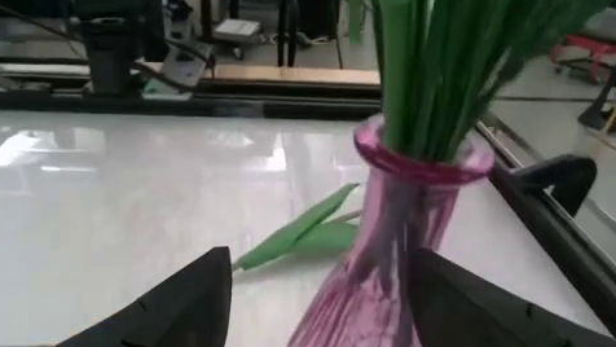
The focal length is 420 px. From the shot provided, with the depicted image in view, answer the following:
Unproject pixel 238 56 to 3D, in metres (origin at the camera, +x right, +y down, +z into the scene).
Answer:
(-0.451, -0.754, 2.715)

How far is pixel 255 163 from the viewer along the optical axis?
368 mm

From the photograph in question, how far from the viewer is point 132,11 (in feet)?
1.313

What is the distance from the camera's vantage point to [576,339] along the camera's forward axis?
0.205 feet

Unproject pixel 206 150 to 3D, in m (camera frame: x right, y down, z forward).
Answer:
(-0.094, -0.021, 0.382)

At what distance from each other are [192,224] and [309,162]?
129mm

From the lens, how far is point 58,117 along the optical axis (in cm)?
41.4

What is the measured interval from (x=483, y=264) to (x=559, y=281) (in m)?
0.047

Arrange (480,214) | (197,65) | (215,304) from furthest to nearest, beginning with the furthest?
(197,65), (480,214), (215,304)

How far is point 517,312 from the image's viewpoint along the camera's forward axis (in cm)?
7.1

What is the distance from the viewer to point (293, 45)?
125.5 cm

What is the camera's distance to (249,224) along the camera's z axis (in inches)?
11.70

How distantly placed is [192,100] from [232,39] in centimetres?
265.5

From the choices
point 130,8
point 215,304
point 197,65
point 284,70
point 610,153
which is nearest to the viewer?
point 215,304

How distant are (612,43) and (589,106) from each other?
51.7cm

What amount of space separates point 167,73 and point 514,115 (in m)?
2.447

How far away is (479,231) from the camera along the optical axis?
31.3 centimetres

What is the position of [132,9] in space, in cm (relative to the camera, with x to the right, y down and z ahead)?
(-16.9, -15.8, 39.9)

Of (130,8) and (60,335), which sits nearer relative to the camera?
(60,335)

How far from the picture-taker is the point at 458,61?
82mm

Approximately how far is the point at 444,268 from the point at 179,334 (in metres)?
0.057

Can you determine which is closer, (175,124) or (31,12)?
(175,124)

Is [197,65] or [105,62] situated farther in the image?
[197,65]
